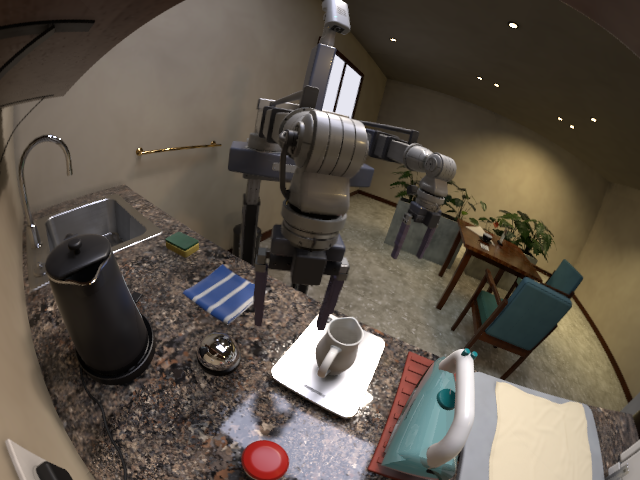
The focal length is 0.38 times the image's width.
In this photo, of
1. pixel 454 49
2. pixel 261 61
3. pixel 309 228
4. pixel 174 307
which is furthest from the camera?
pixel 454 49

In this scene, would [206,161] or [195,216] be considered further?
[195,216]

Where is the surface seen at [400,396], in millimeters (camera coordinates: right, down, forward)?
(154, 300, 379)

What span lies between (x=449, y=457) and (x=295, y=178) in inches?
15.34

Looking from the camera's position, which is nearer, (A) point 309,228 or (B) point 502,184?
(A) point 309,228

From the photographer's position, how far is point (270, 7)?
1.221 meters

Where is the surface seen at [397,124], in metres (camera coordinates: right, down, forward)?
(1.616, -2.408, 4.474)

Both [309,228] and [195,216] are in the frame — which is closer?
[309,228]

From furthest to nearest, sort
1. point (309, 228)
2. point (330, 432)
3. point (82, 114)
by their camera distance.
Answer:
point (82, 114) → point (330, 432) → point (309, 228)

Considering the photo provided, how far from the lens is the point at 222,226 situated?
195.6 cm

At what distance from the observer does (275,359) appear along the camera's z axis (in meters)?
0.422

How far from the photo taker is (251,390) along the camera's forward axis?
1.148 feet

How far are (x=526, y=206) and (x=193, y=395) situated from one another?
5714 mm

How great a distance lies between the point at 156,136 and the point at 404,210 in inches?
110.54

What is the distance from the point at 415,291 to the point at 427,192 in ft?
6.888

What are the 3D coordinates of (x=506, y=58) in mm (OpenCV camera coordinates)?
(1924, -1872, 1449)

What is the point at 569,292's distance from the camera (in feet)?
5.208

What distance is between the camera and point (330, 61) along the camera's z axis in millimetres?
783

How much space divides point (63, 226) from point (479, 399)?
1.537 m

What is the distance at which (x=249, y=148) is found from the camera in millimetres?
798

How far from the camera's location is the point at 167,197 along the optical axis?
134.2 cm

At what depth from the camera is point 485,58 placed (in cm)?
169.5

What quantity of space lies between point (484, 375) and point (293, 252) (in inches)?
21.61
